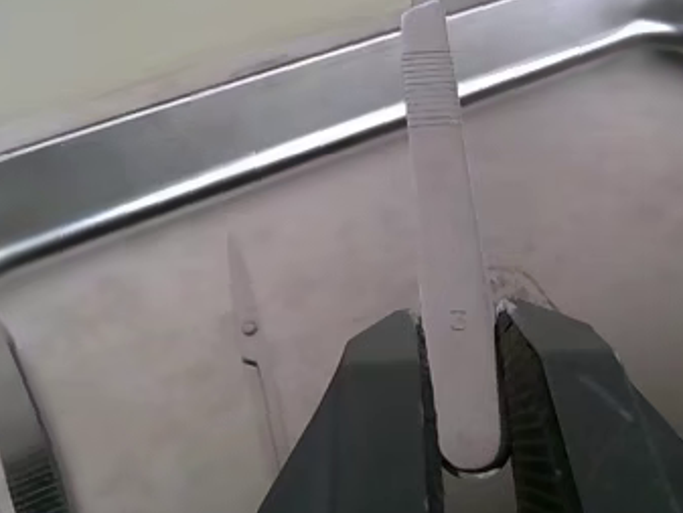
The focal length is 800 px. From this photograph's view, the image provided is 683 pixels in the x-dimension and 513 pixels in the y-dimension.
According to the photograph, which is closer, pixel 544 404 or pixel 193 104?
pixel 544 404

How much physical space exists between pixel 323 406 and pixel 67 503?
110 millimetres

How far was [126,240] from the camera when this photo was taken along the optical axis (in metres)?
0.21

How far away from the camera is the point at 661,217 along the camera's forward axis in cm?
22.8

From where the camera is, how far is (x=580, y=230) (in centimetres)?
22.5

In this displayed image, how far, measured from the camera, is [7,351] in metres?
0.19

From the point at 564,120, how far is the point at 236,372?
136 millimetres

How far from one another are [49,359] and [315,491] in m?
0.14

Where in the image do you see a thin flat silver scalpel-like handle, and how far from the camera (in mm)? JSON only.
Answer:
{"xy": [442, 209], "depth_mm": 107}

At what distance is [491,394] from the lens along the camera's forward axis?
0.09 meters

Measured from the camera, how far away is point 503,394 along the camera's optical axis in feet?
0.30

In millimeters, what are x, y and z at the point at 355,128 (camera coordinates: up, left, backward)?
(38, -4, -239)

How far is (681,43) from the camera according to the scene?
276 mm

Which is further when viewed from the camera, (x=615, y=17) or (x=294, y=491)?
(x=615, y=17)

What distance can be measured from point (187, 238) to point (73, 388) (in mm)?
50

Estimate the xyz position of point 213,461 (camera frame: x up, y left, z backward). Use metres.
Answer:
(-0.043, 0.027, -0.171)

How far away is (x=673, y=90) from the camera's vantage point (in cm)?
26.4

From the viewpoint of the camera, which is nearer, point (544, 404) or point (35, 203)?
point (544, 404)
